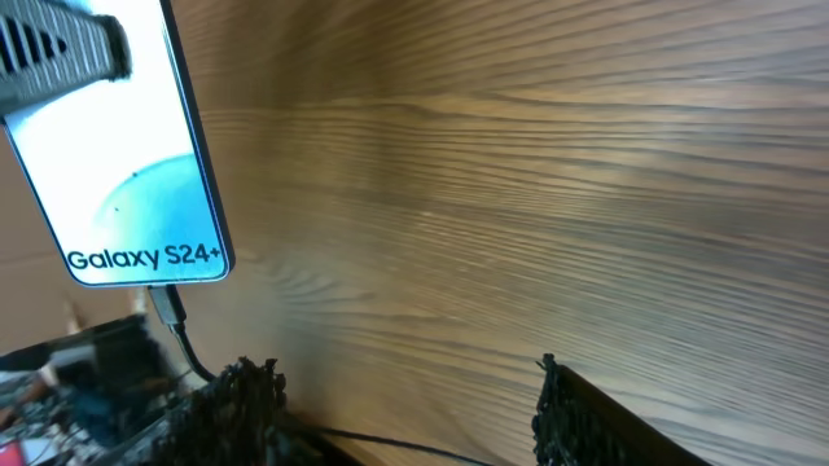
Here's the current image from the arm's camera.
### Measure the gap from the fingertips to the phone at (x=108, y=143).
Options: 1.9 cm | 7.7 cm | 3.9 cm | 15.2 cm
15.2 cm

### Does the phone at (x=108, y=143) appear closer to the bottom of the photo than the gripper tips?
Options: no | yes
no

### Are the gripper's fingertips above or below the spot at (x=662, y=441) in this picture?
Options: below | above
above

